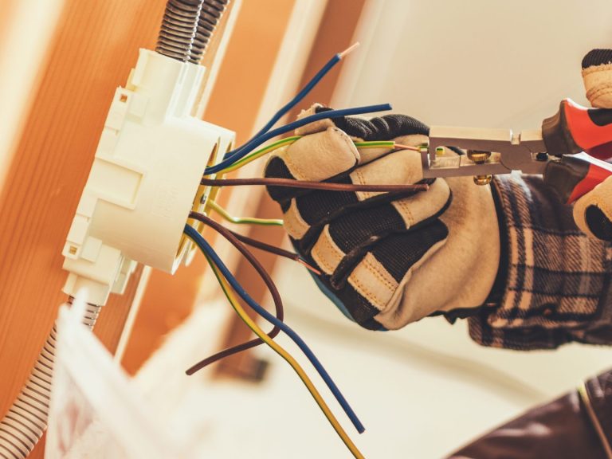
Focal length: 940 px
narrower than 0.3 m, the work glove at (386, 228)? Yep.
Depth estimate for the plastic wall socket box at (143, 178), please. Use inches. 16.5
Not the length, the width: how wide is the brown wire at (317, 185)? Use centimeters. 0.3
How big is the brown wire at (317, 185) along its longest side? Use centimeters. 10.7
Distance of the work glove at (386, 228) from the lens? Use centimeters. 47.4
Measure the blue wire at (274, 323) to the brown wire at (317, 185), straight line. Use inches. 2.7
